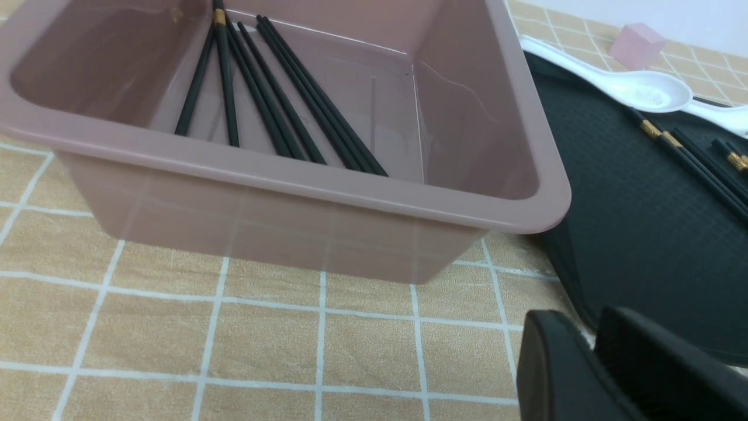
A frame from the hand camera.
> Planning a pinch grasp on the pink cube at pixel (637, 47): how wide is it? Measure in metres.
About 0.048 metres.
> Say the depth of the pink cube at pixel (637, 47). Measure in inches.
It's 22.3 inches away.
